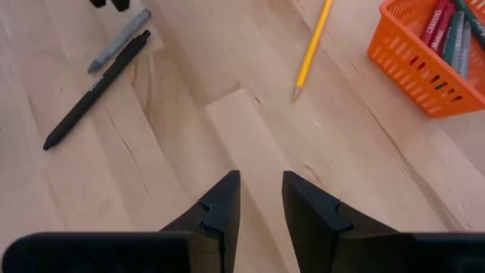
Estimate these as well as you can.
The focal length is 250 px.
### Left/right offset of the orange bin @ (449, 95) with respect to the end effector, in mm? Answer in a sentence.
The sideways correction needed to align the end effector with the orange bin @ (449, 95) is 149 millimetres right.

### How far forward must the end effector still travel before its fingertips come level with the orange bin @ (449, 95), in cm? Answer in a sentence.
Along where the gripper points, the separation between its tips and the orange bin @ (449, 95) is 9.2 centimetres.

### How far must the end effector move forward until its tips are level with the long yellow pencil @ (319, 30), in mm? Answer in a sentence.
Measured along the approach axis, the fingertips are short of the long yellow pencil @ (319, 30) by 173 millimetres.

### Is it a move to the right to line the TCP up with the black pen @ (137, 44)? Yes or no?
No.

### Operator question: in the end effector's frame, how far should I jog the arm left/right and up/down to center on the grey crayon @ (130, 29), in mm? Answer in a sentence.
To center the grey crayon @ (130, 29) on the tool axis, the gripper moves 125 millimetres left and 72 millimetres up.

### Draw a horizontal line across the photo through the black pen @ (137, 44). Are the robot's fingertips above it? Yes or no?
No.

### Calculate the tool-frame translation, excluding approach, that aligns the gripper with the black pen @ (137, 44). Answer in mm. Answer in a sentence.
The alignment correction needed for the black pen @ (137, 44) in the gripper frame is 112 millimetres left and 58 millimetres up.

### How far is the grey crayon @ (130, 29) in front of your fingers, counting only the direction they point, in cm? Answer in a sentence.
The gripper's remaining advance to be level with the grey crayon @ (130, 29) is 18.0 centimetres.

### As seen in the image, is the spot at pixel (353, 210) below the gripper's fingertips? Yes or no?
Yes.

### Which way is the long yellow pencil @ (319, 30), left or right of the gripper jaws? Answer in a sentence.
Relative to my fingers, the long yellow pencil @ (319, 30) is on my right.

